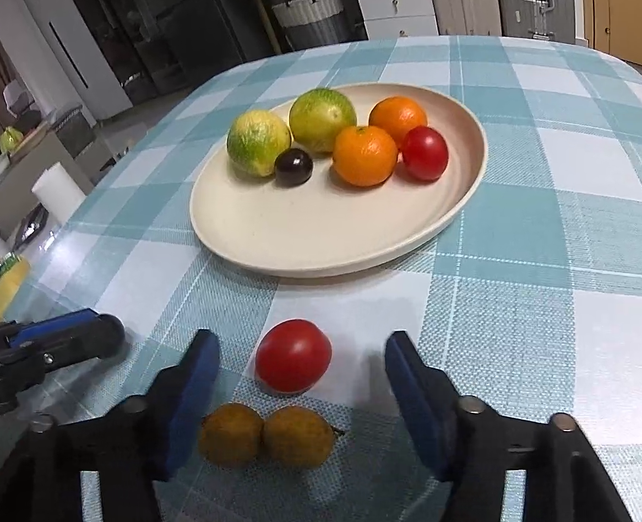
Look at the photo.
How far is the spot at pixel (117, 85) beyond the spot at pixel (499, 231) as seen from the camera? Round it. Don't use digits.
One hundred ninety-two centimetres.

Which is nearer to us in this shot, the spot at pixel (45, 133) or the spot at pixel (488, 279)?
The spot at pixel (488, 279).

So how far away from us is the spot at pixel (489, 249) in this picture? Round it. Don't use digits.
Sixteen centimetres.

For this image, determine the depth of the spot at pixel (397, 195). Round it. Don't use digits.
Nineteen centimetres.

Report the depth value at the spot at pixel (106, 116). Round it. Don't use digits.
Two hundred forty-two centimetres.

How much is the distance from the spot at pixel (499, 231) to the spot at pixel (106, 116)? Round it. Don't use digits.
Three hundred thirty centimetres.

